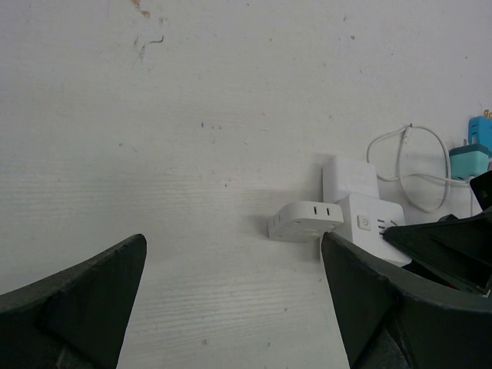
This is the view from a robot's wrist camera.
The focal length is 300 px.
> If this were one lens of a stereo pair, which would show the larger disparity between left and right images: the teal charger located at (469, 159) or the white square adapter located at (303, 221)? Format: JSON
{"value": "the white square adapter"}
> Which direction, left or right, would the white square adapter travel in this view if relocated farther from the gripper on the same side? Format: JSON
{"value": "right"}
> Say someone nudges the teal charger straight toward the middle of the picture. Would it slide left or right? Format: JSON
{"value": "left"}
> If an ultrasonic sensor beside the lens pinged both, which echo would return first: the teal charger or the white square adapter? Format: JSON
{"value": "the white square adapter"}
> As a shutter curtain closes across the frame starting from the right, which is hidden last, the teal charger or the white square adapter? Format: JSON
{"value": "the white square adapter"}
